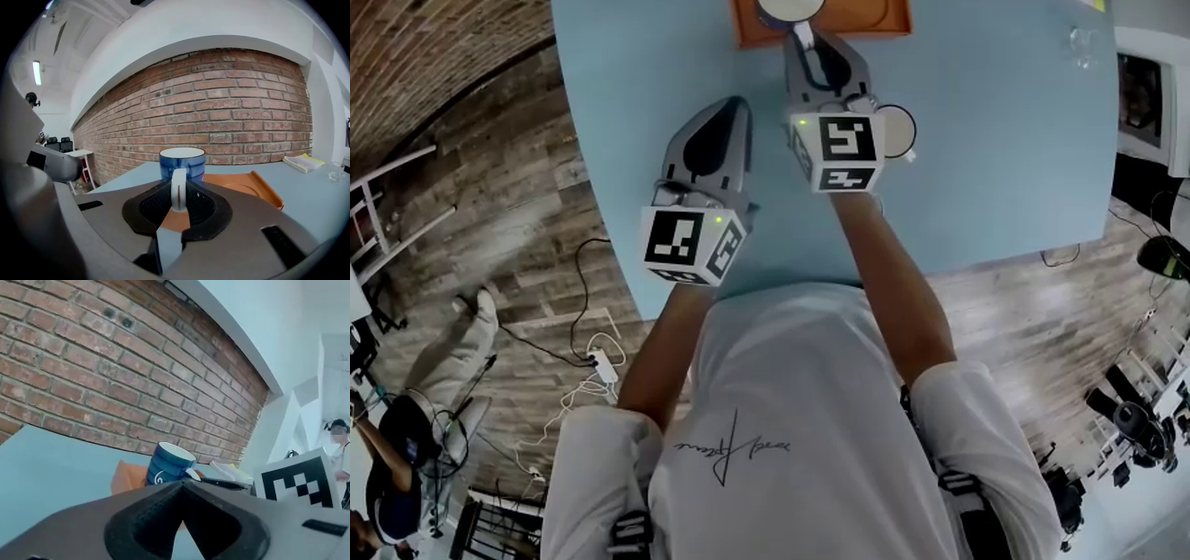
| real distance the point at (217, 400) to the blue cup at (171, 463) | 0.559 m |
| straight-line distance the point at (117, 298) to the point at (192, 444) | 0.684 m |
| the point at (192, 444)/the blue cup at (171, 463) closer to camera | the blue cup at (171, 463) |
| 3D distance between the point at (127, 475) and the point at (119, 303) | 0.519 m |
| range offset the point at (217, 400) behind the point at (127, 475) | 0.451 m |
| 3D dist the point at (120, 444) to the point at (119, 451) | 0.028 m |
| distance camera to the point at (119, 303) | 0.355 m |
| measured depth of the point at (120, 444) | 0.491 m |
